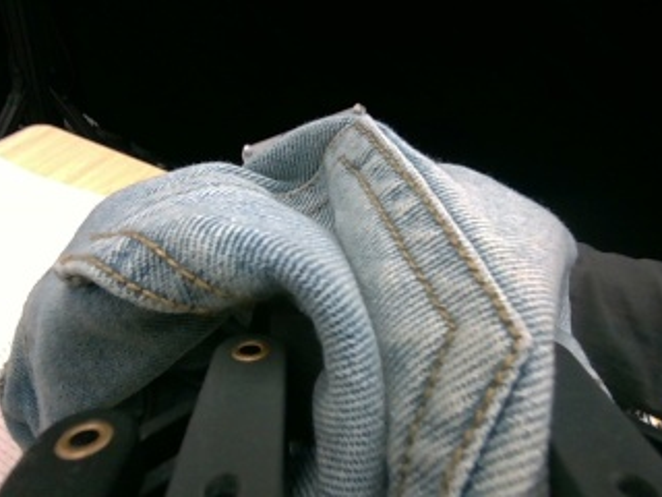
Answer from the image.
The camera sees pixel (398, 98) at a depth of 0.915 m.
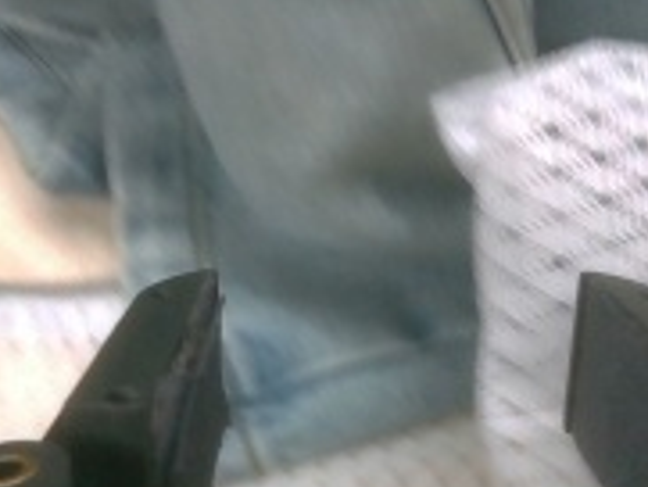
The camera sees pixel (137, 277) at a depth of 0.177 m.
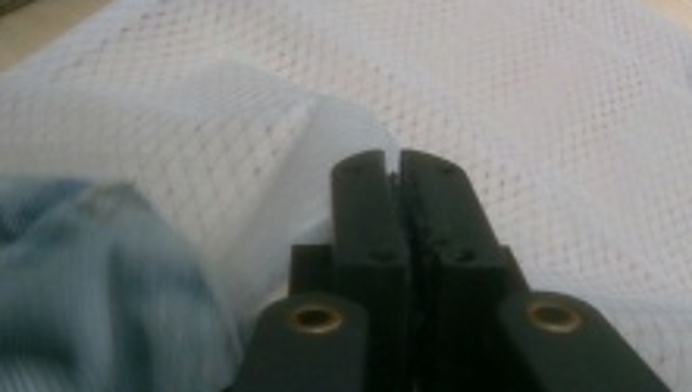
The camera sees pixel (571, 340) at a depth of 0.068 m.
